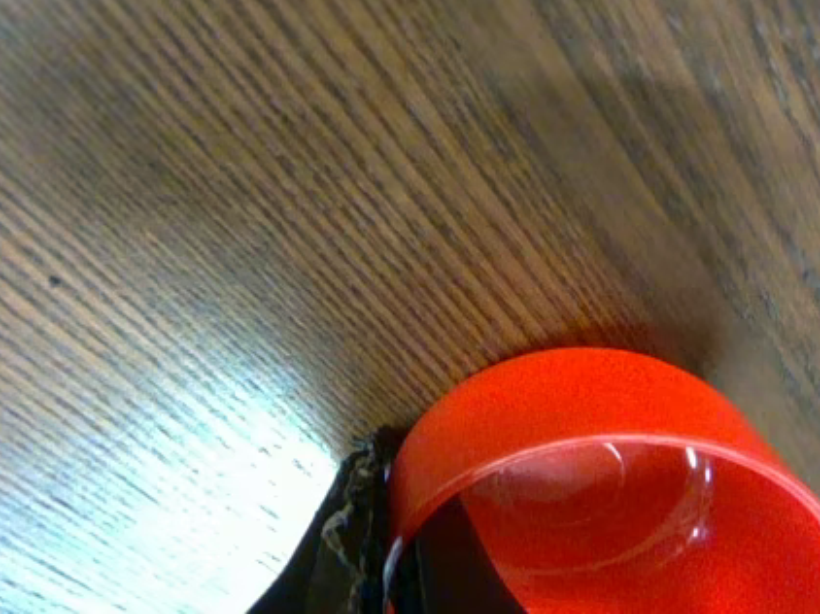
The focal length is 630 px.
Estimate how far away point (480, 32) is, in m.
0.072
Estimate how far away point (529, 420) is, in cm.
7.9
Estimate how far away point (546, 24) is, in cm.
7.3
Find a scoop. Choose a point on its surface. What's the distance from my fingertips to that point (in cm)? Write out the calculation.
Where the fingertips would meet: at (400, 488), depth ≈ 9.5 cm
Scoop: at (628, 498), depth ≈ 10.3 cm
Forward = object depth - fingertip depth = 10.3 - 9.5 = 0.8 cm
Right of the fingertips ≈ 3.7 cm
Down from the fingertips ≈ 0.5 cm
Distance = sqrt(forward^2 + right^2 + down^2) = sqrt(0.8^2 + 3.7^2 + 0.5^2) = 3.8 cm
